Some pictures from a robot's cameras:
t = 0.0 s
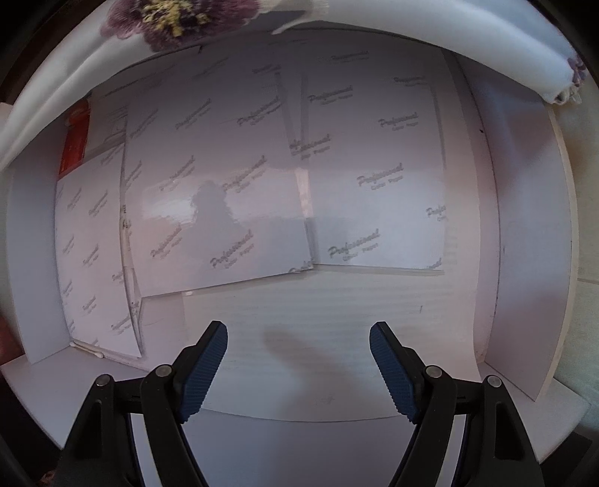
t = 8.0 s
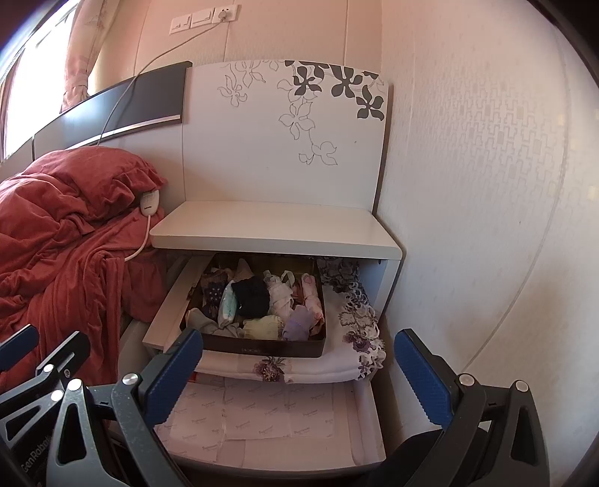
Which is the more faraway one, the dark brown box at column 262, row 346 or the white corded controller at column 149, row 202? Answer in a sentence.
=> My answer is the white corded controller.
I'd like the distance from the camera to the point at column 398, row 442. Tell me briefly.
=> 338 mm, roughly.
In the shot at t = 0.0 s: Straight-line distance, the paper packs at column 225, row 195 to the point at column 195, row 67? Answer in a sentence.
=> It's about 145 mm.
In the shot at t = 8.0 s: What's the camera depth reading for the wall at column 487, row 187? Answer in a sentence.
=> It's 231 mm away.
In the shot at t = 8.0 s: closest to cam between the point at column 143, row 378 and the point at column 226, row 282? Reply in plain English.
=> The point at column 143, row 378, by the look of it.
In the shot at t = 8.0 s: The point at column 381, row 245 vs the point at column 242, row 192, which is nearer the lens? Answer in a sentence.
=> The point at column 381, row 245 sits closer.
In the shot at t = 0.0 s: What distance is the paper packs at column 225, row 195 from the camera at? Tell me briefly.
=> Close to 156 mm.
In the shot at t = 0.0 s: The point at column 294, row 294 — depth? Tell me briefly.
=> Somewhere near 156 mm.
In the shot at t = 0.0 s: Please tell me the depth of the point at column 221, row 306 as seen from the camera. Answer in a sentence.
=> The point at column 221, row 306 sits about 160 mm away.
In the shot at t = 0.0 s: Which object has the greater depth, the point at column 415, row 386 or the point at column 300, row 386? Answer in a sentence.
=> The point at column 300, row 386 sits farther back.
